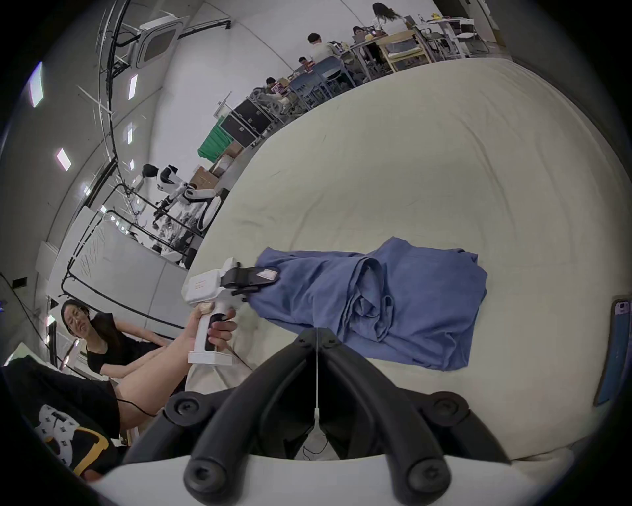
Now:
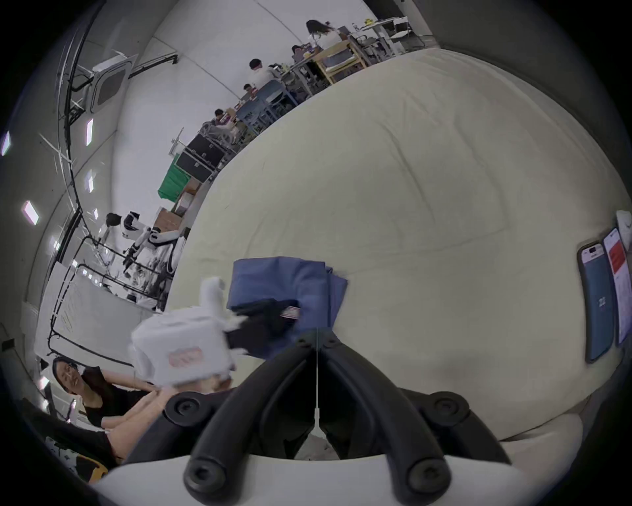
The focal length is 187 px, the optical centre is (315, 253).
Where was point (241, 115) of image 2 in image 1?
[294, 87]
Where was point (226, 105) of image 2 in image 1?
[279, 75]
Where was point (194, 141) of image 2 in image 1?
[241, 106]
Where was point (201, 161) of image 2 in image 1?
[246, 126]
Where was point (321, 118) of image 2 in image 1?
[392, 100]
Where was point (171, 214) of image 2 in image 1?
[208, 173]
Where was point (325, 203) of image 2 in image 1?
[403, 188]
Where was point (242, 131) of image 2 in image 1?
[293, 102]
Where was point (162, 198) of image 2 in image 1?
[201, 157]
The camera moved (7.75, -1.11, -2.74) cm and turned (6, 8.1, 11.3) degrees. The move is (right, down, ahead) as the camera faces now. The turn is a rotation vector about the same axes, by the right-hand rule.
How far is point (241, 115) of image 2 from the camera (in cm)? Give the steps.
Match in image 1: (294, 87)
Lens distortion: too large to triangulate
Depth: about 258.3 cm
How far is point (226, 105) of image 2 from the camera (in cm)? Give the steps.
Match in image 1: (279, 75)
Lens distortion: too large to triangulate
Depth: about 429.0 cm
